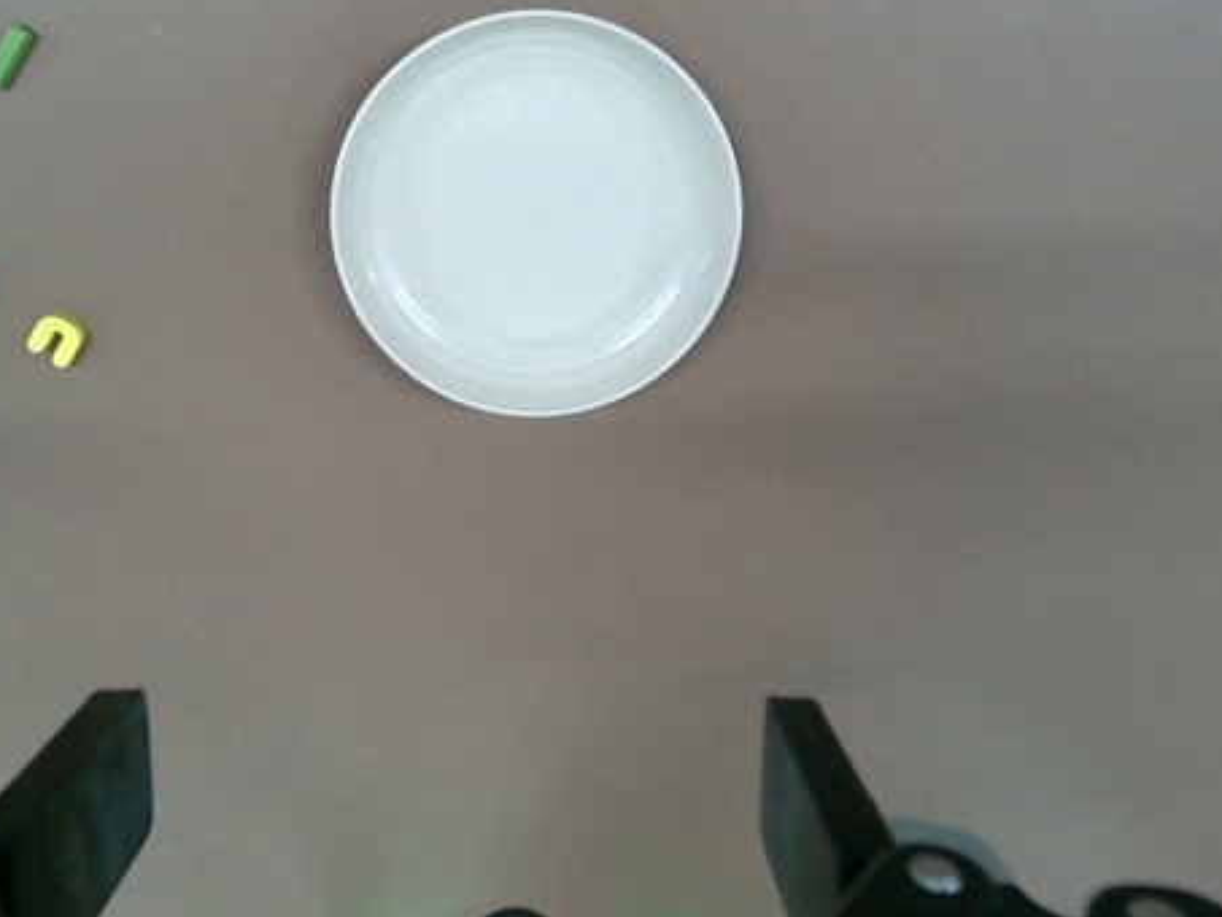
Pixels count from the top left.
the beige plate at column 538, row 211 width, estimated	19.8 centimeters.
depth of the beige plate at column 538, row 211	52.0 centimeters.
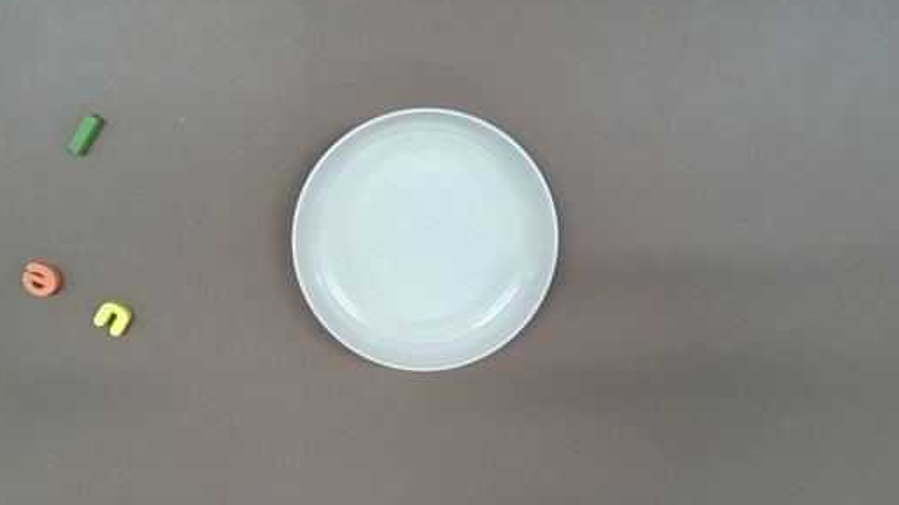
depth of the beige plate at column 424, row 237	52.2 centimeters.
